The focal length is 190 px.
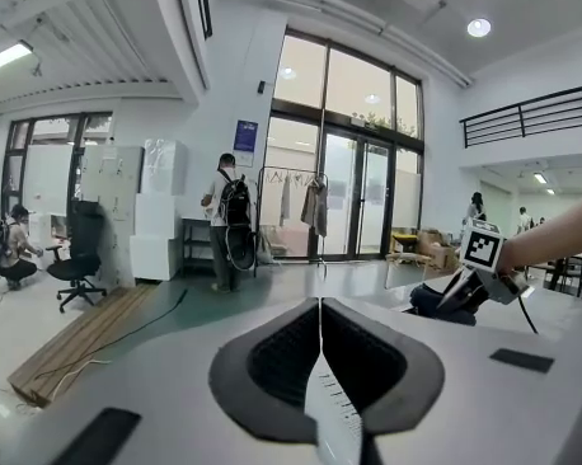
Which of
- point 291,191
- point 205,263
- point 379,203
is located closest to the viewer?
point 205,263

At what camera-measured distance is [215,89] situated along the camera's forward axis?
2.24m

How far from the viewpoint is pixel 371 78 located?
293.0 centimetres

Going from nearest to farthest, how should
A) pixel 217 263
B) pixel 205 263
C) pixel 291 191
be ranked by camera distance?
pixel 217 263, pixel 205 263, pixel 291 191

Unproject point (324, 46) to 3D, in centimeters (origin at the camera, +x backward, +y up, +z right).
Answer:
(-261.8, 352.4, 53.4)

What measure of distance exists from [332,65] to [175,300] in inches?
169.41

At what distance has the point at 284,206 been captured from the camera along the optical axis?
2624 mm

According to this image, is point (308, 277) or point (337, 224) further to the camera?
point (337, 224)

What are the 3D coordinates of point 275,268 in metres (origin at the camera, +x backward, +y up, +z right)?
(-2.922, -0.546, -0.242)

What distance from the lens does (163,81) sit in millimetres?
1979

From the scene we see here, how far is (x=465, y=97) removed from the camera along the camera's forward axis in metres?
2.88

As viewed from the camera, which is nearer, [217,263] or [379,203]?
[217,263]

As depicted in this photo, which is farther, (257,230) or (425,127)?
(425,127)

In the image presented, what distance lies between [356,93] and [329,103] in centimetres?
67.8

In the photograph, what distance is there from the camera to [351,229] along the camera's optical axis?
3.36 metres

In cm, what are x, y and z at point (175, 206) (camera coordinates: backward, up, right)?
(-207.2, 26.8, -132.3)

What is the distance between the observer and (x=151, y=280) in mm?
2198

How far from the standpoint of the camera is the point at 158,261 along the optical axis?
6.702 ft

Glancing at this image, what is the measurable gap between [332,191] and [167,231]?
8.191 feet

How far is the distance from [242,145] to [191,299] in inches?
77.91

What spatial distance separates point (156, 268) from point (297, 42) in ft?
13.78

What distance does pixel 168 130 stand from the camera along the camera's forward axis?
2205 millimetres

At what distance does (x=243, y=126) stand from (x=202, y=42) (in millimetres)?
1185
